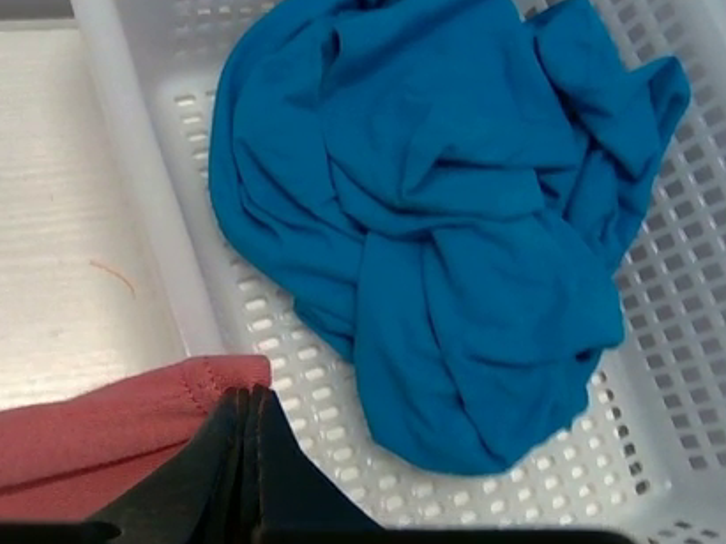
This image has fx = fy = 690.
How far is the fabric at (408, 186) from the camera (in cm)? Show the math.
True size ≈ 19.2 cm
Edges: (217, 96), (611, 283)
Size in pixels = sqrt((611 - 217)^2 + (283 - 96)^2) = 436 px
Distance from the camera = focal length * true size / size in pixels = 690 * 19.2 / 436 = 30.4 cm
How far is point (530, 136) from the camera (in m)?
0.297
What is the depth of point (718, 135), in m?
0.296
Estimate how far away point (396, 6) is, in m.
0.302
